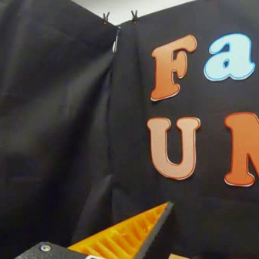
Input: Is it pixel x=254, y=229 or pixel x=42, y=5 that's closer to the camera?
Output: Pixel x=254, y=229.
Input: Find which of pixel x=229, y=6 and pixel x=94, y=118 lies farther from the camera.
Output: Pixel x=94, y=118.
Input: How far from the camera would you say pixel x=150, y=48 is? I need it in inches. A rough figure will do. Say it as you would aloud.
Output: Forty-seven inches.
